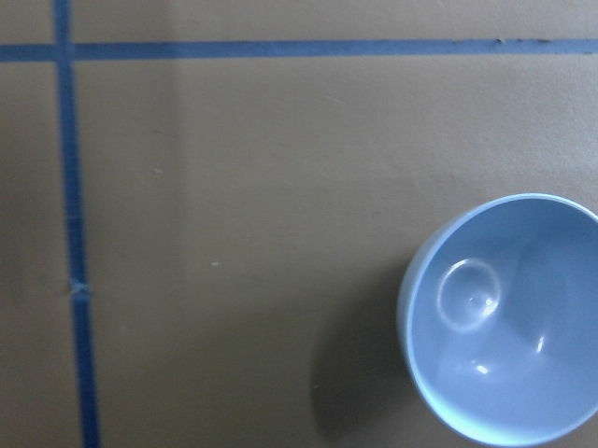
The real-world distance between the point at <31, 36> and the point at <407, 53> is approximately 217 millimeters.
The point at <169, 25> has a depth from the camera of 248 millimeters.
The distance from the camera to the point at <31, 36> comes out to 238 millimeters.
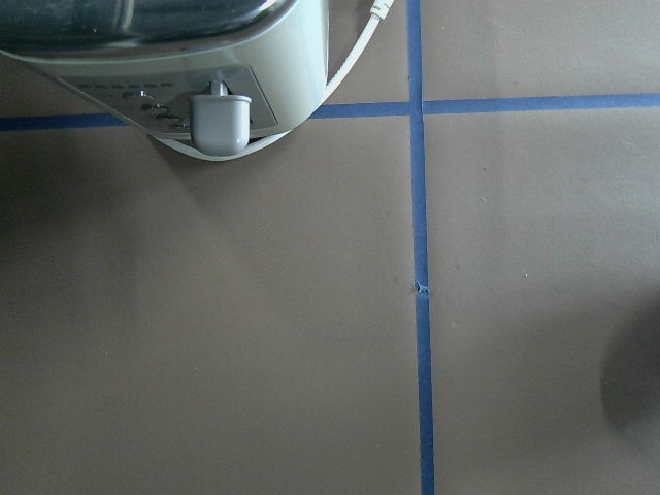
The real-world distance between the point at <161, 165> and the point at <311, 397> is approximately 207 millimeters.
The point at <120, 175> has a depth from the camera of 360 millimeters.
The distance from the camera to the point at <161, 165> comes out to 359 millimeters.
